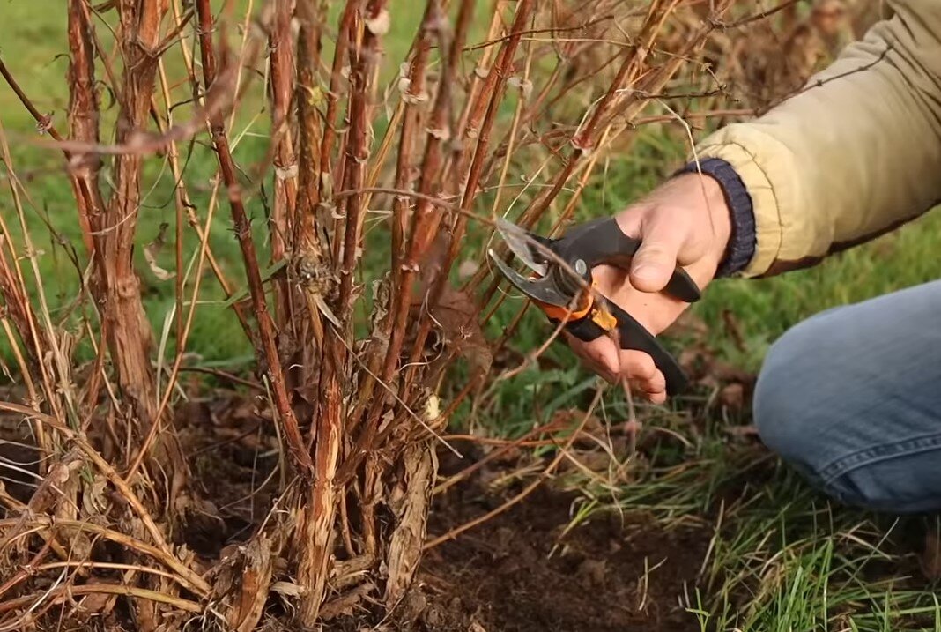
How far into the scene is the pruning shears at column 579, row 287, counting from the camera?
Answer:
1.09 m
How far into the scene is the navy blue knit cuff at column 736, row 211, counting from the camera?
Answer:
1.27 m
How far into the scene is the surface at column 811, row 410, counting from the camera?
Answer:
1.48 m
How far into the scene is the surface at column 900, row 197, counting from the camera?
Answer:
1.38 m
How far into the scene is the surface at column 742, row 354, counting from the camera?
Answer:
1.72 m
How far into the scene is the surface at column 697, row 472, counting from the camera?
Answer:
1.50 m
